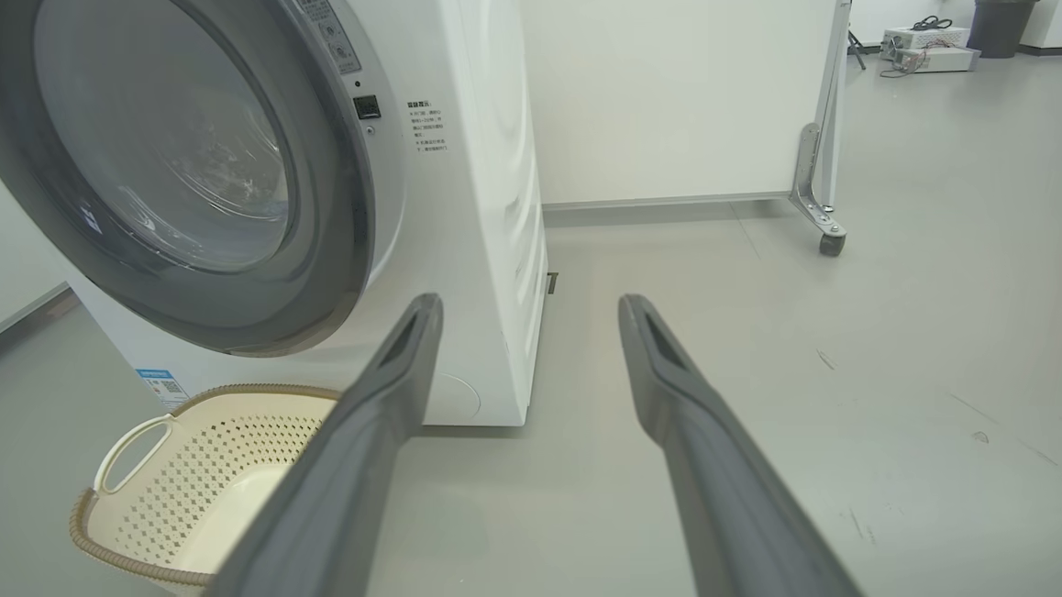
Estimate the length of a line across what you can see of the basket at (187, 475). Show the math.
Actual span: about 23.2 cm
Edges: (121, 569), (253, 385)
Apparent span = sqrt((253 - 121)^2 + (569 - 385)^2) = 226 px
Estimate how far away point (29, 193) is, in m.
0.45
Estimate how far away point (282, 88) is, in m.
0.35
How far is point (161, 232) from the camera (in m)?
0.52
